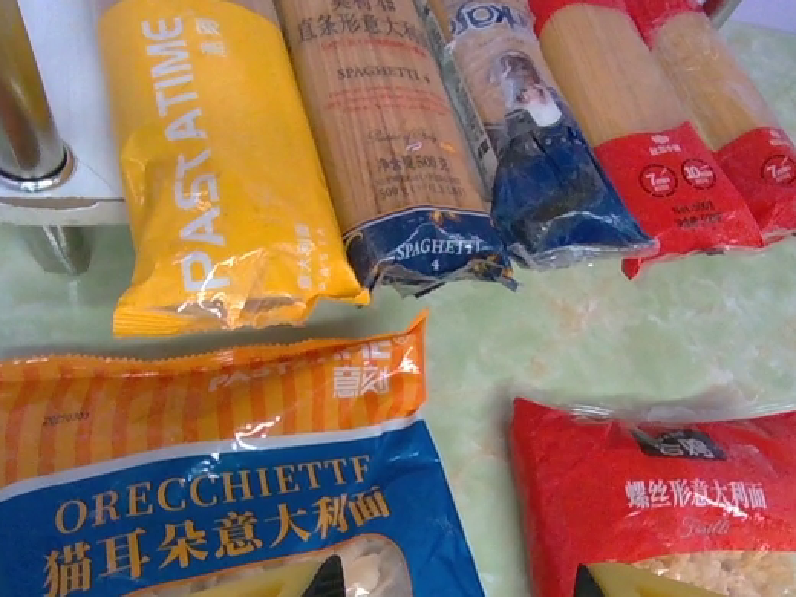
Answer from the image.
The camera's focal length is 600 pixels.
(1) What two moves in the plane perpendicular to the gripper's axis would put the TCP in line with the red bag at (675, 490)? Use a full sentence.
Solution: Aligning the claw with the red bag at (675, 490) in the tool frame takes 4.0in right and 4.7in down.
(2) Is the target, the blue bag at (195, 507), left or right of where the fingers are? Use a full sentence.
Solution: To line up with the blue bag at (195, 507), the gripper must shift left.
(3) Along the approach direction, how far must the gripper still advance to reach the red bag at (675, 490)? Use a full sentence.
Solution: Along the gripper's pointing direction, the red bag at (675, 490) lies ahead of the fingertips by 6.1in.
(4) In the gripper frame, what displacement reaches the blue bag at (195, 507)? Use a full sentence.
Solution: The TCP reaches the blue bag at (195, 507) after a tool-frame translation of 3.8in left, 3.1in down and 3.7in forward.
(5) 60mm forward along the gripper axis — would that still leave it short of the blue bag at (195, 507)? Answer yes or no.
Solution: yes
